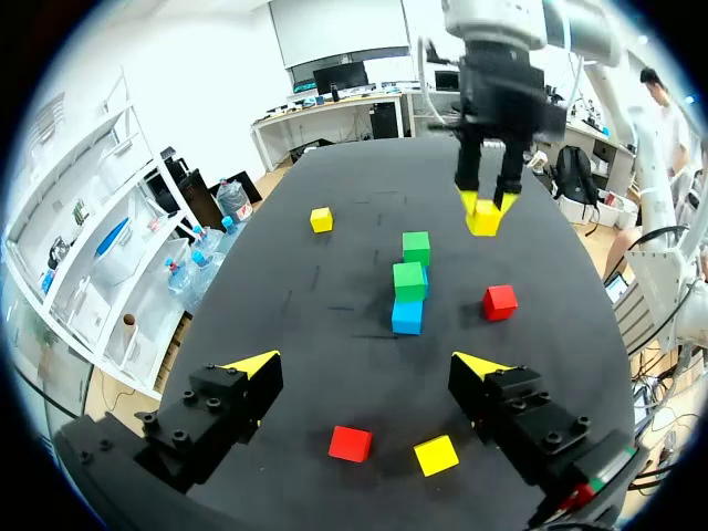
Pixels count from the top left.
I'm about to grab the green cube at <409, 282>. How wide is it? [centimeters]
About 3.0 centimetres across.
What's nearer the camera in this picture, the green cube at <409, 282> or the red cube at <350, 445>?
The red cube is nearer.
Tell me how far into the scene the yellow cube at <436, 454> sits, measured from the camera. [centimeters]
14.1 centimetres, roughly.
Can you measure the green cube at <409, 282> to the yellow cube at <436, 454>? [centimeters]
That's roughly 16.3 centimetres.
